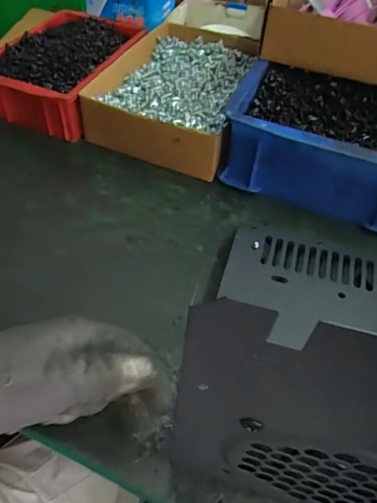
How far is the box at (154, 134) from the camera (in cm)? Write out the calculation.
Endpoints: (80, 93), (222, 142)
Real size ≈ 18.2 cm
Apparent size = √((222 - 80)² + (142 - 93)²) = 150 px
Focal length ≈ 430 px
Depth = focal length · real size / apparent size = 430 · 18.2 / 150 = 52.2 cm
